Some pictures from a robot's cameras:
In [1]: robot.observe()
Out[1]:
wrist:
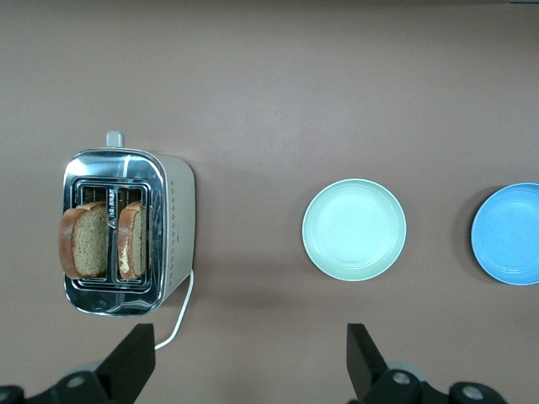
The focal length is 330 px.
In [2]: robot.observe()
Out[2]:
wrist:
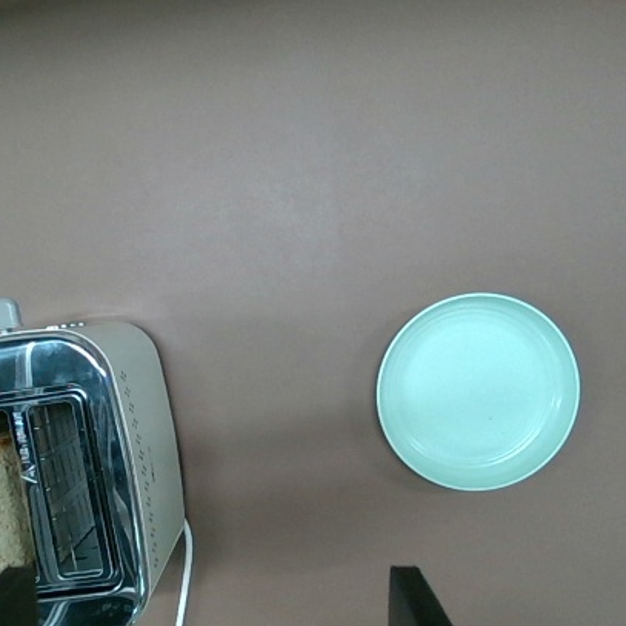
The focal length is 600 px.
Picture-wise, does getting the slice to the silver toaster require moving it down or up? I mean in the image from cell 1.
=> up
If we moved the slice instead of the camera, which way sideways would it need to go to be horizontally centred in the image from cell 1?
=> right
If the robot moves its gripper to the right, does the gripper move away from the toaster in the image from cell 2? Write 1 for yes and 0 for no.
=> 1
